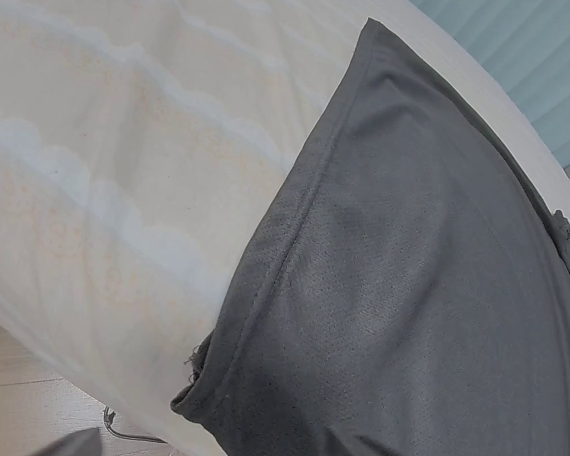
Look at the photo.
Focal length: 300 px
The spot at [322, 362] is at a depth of 108mm.
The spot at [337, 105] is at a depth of 200mm.
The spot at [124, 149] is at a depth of 107mm.
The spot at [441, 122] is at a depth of 289mm.
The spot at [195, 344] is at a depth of 92mm.
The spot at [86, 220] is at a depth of 89mm.
